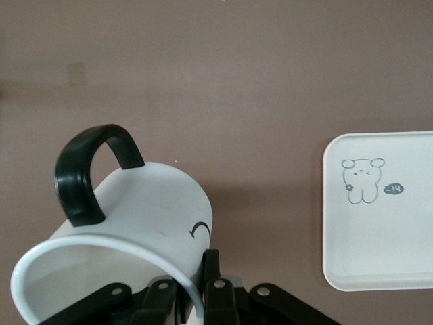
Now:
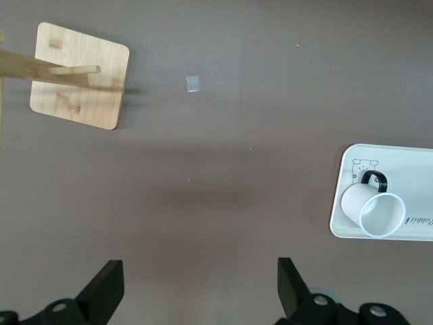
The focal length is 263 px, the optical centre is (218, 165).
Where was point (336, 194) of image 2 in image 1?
[325, 220]
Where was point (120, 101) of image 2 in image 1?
out of view
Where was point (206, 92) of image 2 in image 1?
[96, 84]
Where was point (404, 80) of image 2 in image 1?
[401, 29]
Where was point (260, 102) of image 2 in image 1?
[178, 89]
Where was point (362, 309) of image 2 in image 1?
on the gripper
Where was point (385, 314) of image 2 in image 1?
on the gripper
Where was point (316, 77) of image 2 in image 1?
[260, 41]
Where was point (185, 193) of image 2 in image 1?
hidden
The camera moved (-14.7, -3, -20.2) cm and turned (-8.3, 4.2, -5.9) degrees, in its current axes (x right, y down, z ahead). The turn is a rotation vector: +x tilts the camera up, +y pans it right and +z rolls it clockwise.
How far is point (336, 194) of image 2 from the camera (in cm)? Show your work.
Match in image 1: (325, 220)
Lens distortion: small
With the camera's turn undone = (325, 220) rotated by (8.3, -4.2, 5.9) degrees = (297, 189)
Shift in x = 297 - 336 = -39 px
Pixels from centre = 297 - 218 = 79 px
Depth = (focal length * move right - pixels from centre * move ahead) / shift = (263 * (-14.7) - 79 * (-20.2)) / (-39) = (-3866.1 - (-1595.8)) / (-39) = -2270.3 / (-39) = 58.2 cm
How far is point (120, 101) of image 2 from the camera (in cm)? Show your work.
Match in image 1: out of view, so can't triangulate
Depth by eye ≈ 50.0 cm
